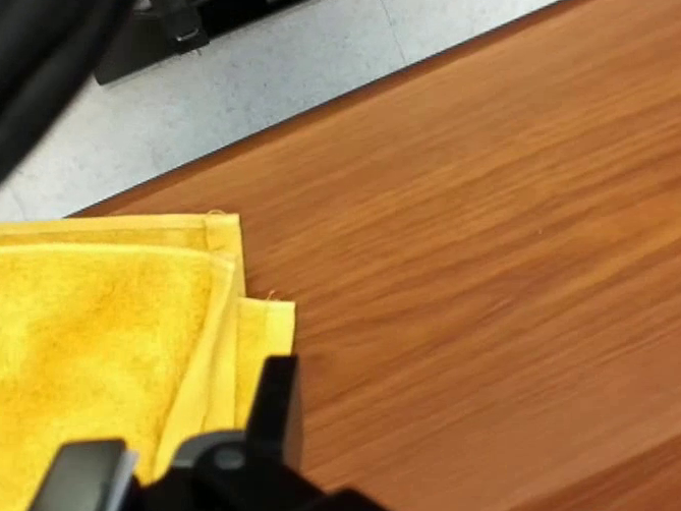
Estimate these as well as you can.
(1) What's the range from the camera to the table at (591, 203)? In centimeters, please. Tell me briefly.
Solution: Measured from the camera, the table at (591, 203) is 39.4 centimeters away.
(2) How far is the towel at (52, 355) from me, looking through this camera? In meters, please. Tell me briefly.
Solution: Relative to the camera, the towel at (52, 355) sits at a depth of 0.360 meters.
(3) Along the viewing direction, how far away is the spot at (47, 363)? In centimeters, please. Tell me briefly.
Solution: Relative to the camera, the spot at (47, 363) sits at a depth of 36.0 centimeters.
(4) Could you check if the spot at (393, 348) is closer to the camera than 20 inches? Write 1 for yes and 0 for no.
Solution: 1
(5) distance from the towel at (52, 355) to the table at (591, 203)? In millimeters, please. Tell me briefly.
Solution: The 3D distance between the towel at (52, 355) and the table at (591, 203) comes to 283 millimeters.
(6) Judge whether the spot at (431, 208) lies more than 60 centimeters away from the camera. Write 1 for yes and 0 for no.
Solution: 0
